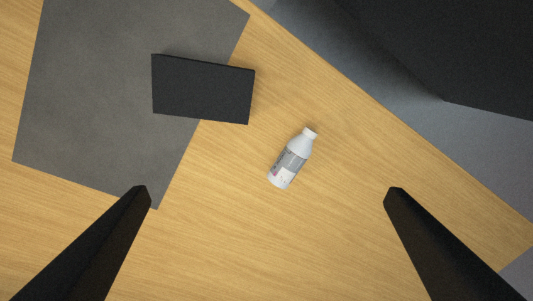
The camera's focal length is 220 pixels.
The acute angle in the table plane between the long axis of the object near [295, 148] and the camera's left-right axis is 59 degrees.
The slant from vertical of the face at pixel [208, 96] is 90 degrees.
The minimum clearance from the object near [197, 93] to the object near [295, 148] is 93mm.
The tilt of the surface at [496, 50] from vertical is 0 degrees.
